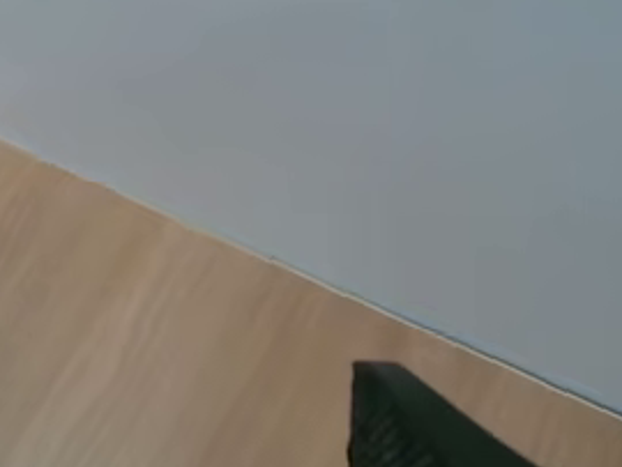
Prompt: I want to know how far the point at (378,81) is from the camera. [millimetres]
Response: 288 mm

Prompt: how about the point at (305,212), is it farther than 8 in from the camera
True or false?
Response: true

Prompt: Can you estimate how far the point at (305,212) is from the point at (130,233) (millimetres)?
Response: 128 mm

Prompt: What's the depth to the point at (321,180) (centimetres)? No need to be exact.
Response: 37 cm

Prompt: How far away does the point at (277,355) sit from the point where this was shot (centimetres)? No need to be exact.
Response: 45 cm

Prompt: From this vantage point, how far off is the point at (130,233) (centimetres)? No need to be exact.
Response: 49 cm

